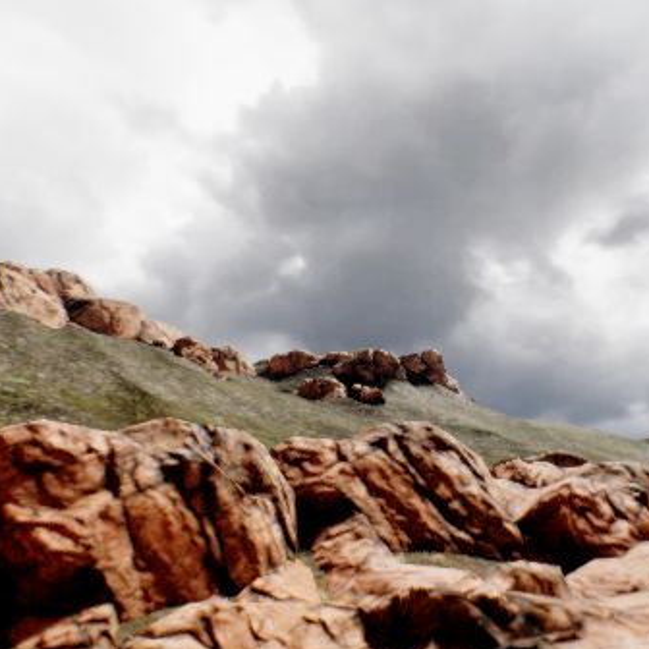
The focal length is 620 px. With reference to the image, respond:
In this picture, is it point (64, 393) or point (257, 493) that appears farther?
point (64, 393)

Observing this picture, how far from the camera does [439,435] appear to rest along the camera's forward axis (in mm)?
44410

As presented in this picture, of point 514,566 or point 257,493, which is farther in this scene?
point 257,493

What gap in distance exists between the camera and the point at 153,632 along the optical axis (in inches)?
869

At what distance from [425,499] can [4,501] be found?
881 inches

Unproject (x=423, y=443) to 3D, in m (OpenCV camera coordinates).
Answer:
(7.34, 8.48, 43.70)

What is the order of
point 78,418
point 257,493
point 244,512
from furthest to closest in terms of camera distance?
point 78,418 > point 257,493 > point 244,512

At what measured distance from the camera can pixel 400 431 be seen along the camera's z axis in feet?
147

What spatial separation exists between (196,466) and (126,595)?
6076mm

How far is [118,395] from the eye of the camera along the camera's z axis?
61333 mm

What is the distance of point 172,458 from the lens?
29541 millimetres

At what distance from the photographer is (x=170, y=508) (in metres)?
27.8

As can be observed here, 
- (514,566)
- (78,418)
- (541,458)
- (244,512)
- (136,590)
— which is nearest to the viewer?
(136,590)

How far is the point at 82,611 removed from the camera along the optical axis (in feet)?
77.8

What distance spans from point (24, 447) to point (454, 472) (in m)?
24.9

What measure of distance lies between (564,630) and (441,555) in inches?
516

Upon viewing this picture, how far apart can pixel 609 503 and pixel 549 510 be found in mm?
5042

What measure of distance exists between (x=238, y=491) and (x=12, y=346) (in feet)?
153

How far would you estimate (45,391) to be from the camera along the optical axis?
57.7 m

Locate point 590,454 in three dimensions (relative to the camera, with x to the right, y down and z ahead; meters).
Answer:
(33.45, 16.47, 74.03)

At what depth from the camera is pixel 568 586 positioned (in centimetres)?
3106

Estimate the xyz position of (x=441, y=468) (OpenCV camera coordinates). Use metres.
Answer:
(7.86, 9.41, 40.04)

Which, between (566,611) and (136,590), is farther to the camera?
(136,590)
